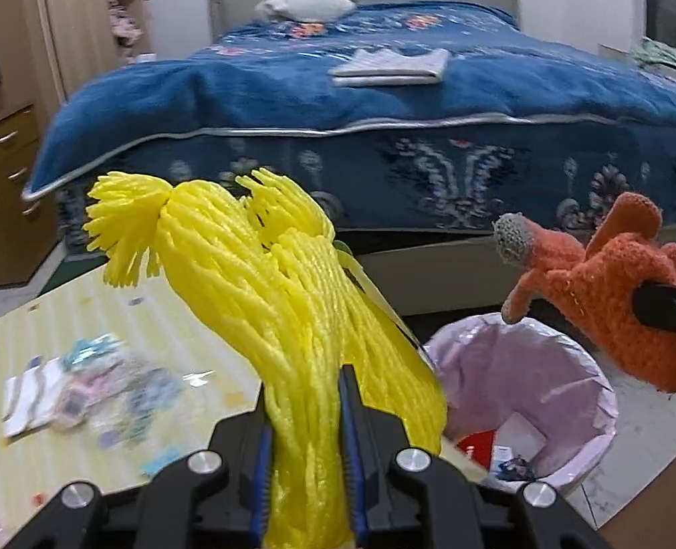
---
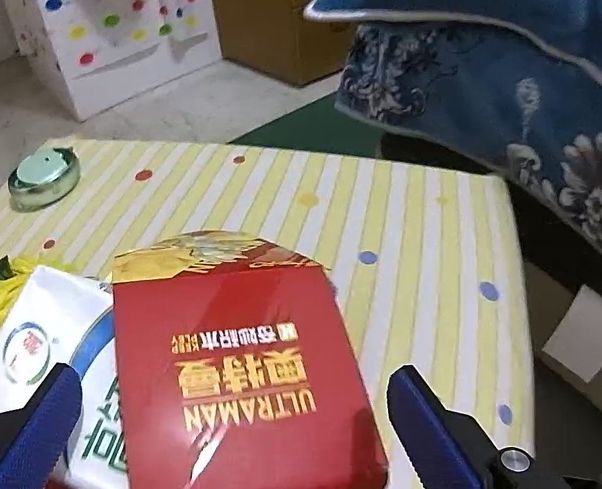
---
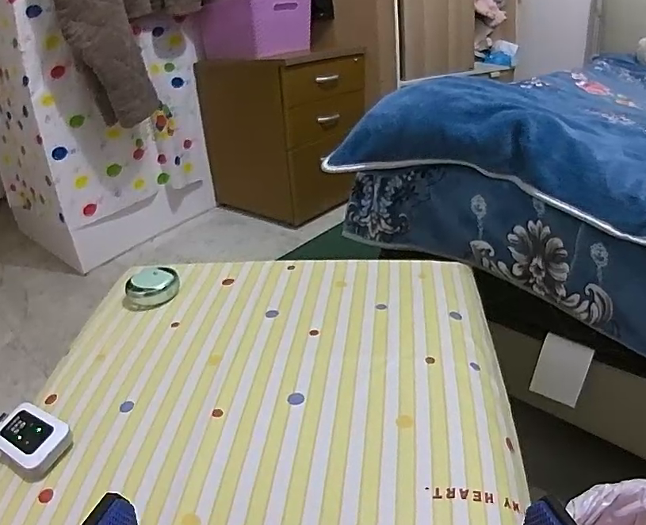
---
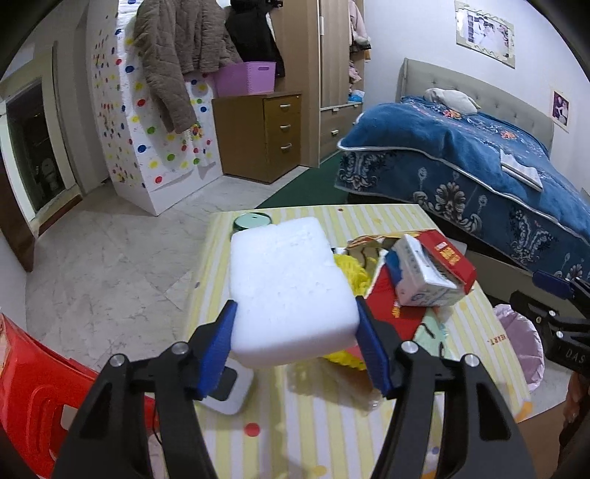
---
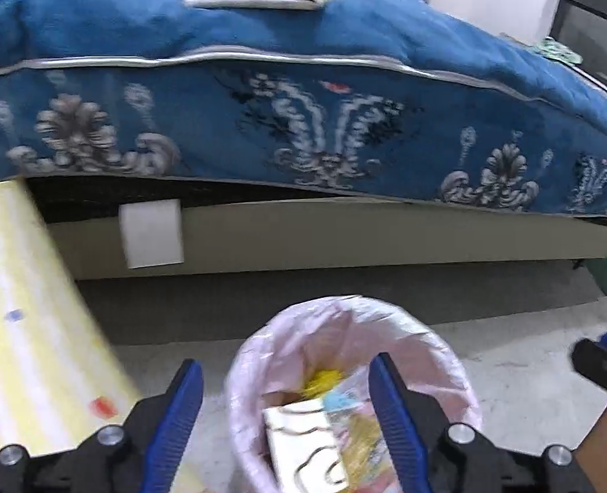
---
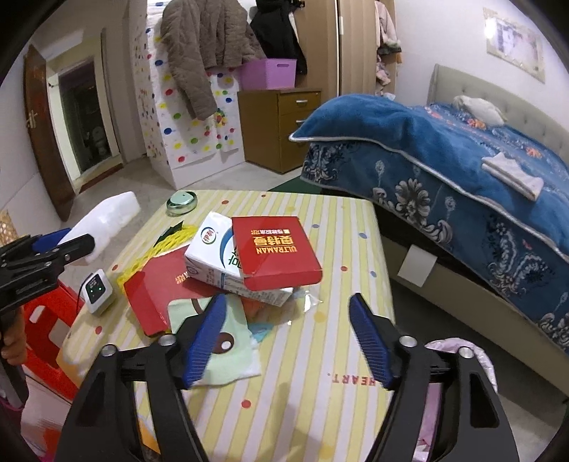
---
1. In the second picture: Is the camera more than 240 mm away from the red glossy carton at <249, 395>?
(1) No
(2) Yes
(1)
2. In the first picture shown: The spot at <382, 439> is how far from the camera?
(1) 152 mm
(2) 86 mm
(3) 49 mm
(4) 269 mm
(2)
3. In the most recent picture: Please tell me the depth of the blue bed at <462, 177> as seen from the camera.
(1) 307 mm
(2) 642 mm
(1)
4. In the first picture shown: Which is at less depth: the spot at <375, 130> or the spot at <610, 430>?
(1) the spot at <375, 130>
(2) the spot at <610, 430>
(2)
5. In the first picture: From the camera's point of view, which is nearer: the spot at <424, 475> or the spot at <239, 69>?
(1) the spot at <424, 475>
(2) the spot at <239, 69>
(1)
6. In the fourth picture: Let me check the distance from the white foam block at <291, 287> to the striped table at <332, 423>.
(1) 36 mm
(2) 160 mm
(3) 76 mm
(2)
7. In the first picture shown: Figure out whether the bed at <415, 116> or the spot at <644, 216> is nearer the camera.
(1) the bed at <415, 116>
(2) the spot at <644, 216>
(2)
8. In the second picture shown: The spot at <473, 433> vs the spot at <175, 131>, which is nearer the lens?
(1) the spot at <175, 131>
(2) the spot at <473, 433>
(2)
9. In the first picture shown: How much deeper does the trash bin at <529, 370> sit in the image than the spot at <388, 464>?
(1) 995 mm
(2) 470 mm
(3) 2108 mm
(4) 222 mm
(2)
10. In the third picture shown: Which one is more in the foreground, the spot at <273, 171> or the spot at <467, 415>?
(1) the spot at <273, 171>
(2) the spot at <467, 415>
(2)
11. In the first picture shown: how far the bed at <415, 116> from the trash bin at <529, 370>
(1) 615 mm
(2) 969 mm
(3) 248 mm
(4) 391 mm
(4)
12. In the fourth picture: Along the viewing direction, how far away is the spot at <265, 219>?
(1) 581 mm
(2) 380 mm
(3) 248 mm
(2)
